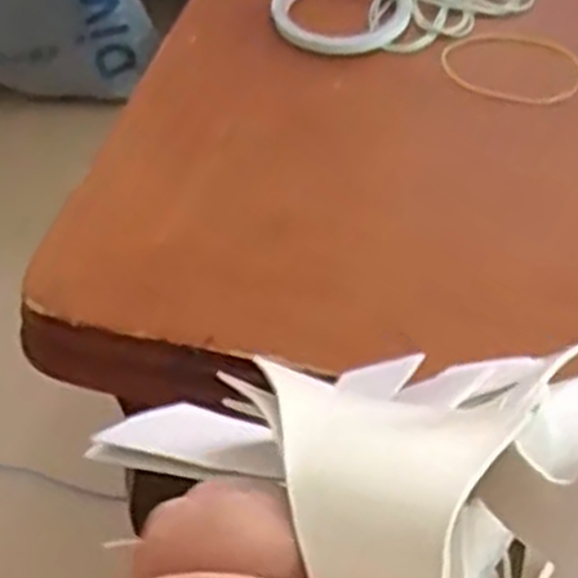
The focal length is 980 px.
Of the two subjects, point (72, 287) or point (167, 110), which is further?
point (167, 110)

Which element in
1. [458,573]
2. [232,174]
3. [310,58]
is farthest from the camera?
[310,58]

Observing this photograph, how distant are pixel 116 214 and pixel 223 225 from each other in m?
0.06

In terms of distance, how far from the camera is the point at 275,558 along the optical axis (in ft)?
0.63

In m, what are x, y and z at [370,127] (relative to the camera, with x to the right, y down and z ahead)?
(0.052, -0.101, 0.620)

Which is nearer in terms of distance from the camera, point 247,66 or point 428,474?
point 428,474

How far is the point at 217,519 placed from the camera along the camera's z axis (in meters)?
0.20

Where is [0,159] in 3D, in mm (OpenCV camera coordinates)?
(-400, -179, 1391)

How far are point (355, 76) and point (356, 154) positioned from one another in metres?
0.07

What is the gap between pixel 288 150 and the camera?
0.61 meters

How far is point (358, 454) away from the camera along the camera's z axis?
0.20 meters

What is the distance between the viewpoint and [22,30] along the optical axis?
122.2cm

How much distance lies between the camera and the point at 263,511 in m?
0.20

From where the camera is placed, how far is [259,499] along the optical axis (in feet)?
0.66

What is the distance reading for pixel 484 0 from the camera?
690 mm

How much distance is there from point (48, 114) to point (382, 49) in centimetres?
77.7

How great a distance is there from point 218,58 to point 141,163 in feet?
0.34

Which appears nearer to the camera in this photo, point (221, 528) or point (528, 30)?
point (221, 528)

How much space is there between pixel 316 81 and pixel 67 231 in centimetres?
19.4

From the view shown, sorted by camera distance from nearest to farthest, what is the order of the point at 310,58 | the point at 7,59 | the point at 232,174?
1. the point at 232,174
2. the point at 310,58
3. the point at 7,59

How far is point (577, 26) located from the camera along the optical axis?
0.67 m

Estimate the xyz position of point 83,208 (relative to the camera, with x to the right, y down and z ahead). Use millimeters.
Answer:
(-118, -46, 573)

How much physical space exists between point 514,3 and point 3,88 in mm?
838
